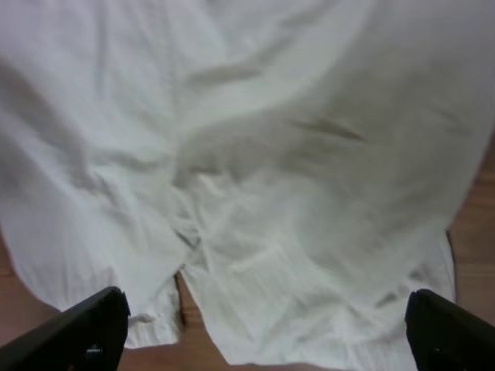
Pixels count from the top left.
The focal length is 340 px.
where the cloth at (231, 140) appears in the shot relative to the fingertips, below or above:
above
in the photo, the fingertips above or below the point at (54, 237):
below
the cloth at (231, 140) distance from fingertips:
21.6 centimeters
